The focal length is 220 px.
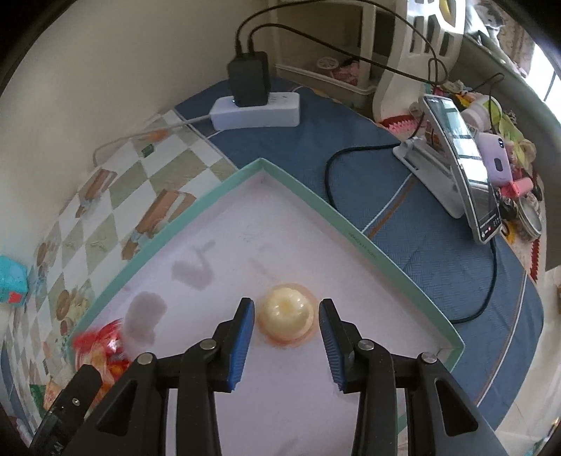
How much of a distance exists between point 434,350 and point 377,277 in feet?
0.267

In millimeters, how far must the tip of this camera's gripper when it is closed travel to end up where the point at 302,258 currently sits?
51

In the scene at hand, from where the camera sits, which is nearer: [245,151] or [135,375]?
[135,375]

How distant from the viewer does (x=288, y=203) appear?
189mm

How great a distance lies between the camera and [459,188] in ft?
0.496

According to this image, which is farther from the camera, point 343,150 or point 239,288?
point 343,150

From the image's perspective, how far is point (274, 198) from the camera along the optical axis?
0.631ft

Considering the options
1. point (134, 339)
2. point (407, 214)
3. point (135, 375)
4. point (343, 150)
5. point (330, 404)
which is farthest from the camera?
point (343, 150)

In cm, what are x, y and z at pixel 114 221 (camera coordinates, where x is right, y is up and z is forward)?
(-21.0, 3.2, 20.5)

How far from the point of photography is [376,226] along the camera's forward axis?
0.590 feet

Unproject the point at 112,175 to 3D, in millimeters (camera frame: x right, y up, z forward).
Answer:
(-263, 110, 239)

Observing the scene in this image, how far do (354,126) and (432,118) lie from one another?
110mm

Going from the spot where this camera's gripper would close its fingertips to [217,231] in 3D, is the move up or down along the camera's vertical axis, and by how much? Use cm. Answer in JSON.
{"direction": "up", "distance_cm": 5.1}

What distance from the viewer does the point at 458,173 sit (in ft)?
0.477

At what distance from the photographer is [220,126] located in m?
0.245

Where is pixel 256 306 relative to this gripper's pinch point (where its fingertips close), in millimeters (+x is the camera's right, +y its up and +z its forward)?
(-22, -8, 29)

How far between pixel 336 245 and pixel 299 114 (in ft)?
0.574

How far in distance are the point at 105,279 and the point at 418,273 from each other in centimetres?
31.3

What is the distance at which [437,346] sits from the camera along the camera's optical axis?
12.9 cm

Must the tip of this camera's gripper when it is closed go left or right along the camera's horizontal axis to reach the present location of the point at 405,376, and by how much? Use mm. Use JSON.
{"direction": "right", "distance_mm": 45}

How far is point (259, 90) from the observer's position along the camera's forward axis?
0.651 feet

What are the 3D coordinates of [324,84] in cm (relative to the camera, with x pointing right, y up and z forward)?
(7.1, 28.9, 29.7)

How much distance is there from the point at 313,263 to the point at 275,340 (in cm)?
6.6

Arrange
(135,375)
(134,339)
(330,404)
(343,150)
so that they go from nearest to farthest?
(135,375)
(330,404)
(134,339)
(343,150)

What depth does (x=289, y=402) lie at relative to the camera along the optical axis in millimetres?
127

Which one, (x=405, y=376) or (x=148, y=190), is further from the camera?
(x=148, y=190)

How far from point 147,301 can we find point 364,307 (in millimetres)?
186
